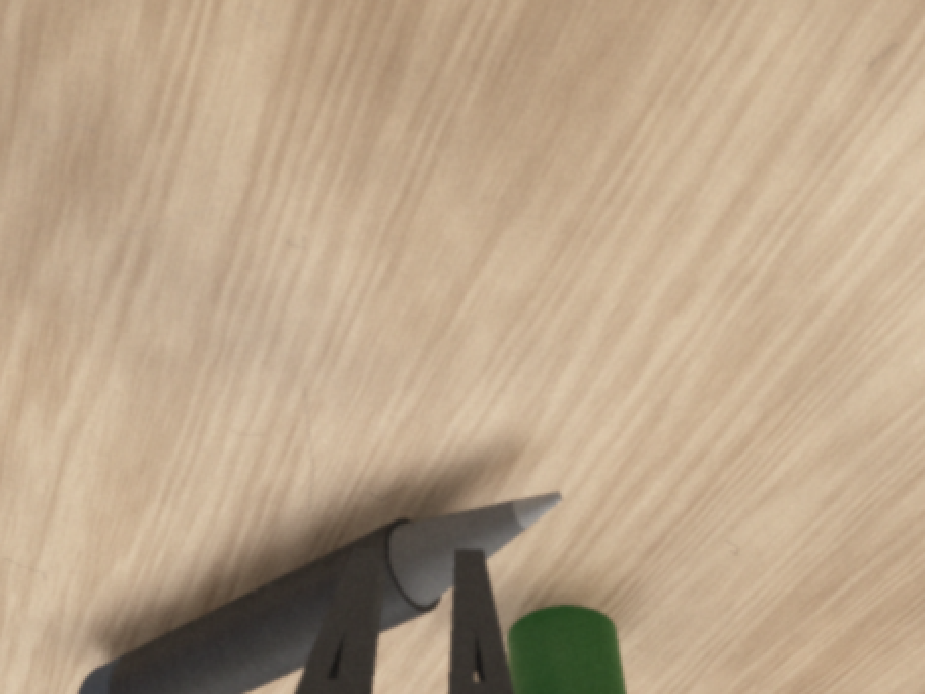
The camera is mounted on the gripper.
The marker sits 1.7in from the gripper's fingertips.
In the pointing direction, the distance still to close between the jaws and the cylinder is 0.7in.
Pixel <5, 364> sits 2.9in from the gripper's fingertips.
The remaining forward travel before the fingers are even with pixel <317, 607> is 0.5in.
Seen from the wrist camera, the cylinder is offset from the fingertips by 1.0in right.
